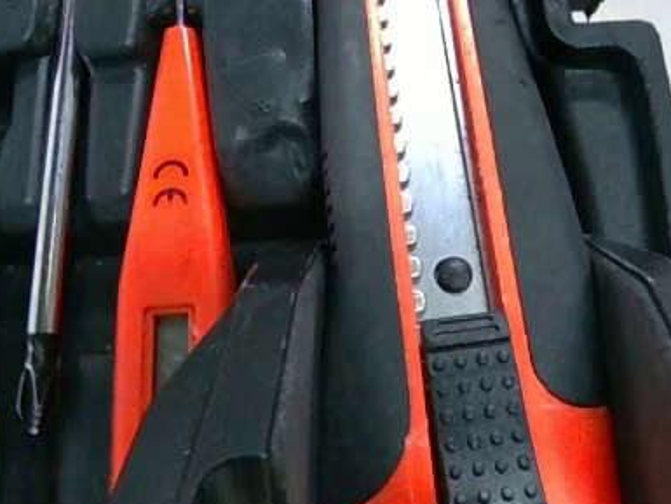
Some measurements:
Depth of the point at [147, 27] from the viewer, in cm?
11.8
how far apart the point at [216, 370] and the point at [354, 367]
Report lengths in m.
0.023
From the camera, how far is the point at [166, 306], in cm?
10.2
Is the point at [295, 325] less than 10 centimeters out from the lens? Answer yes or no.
yes
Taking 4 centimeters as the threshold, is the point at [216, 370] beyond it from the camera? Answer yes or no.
yes
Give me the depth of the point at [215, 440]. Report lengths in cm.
6.4
